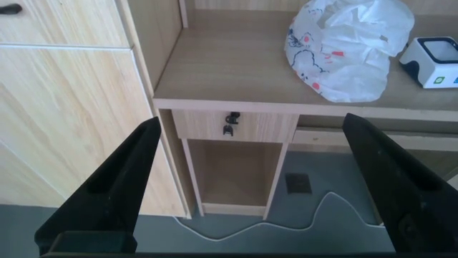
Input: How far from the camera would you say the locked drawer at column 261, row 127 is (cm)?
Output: The depth is 53.8 cm.
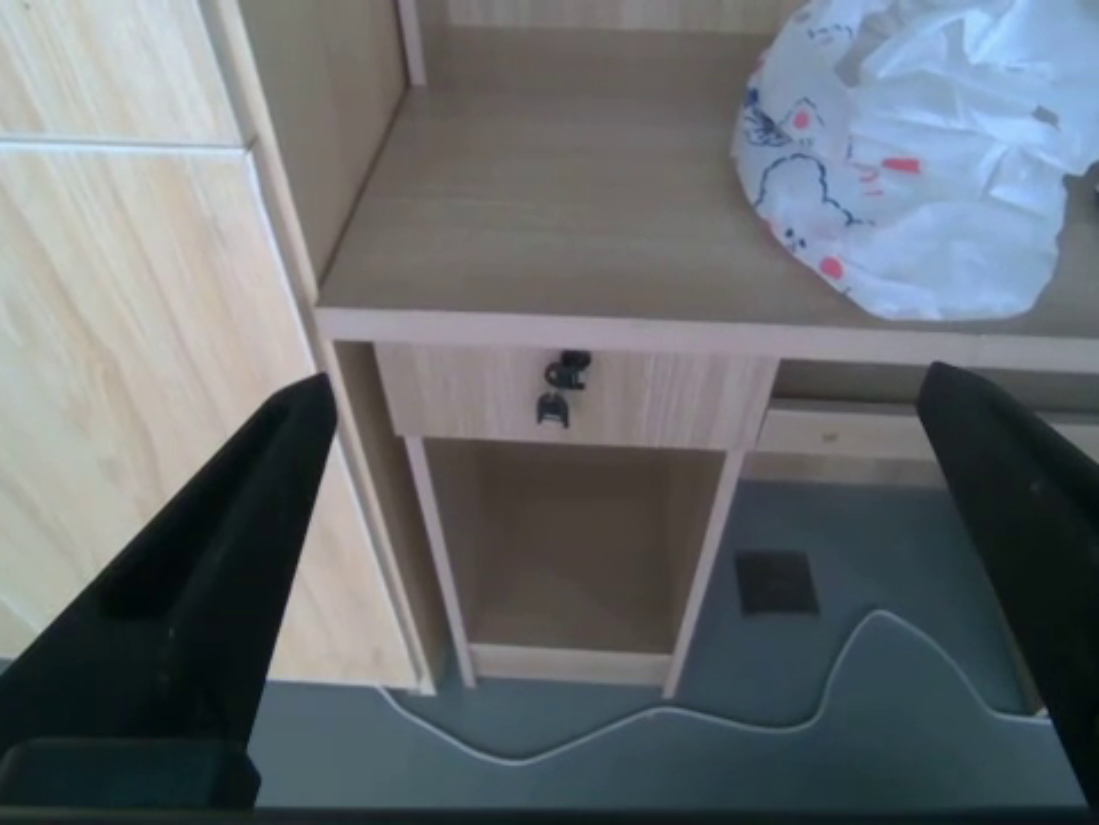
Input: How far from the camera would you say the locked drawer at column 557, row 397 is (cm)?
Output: The depth is 52.9 cm.
